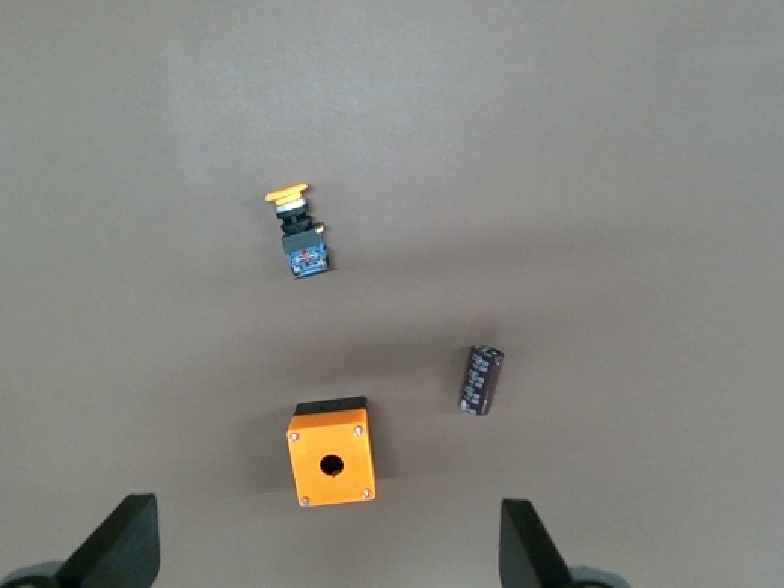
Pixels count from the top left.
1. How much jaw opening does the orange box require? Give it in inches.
2.8
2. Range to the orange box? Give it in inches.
20.9
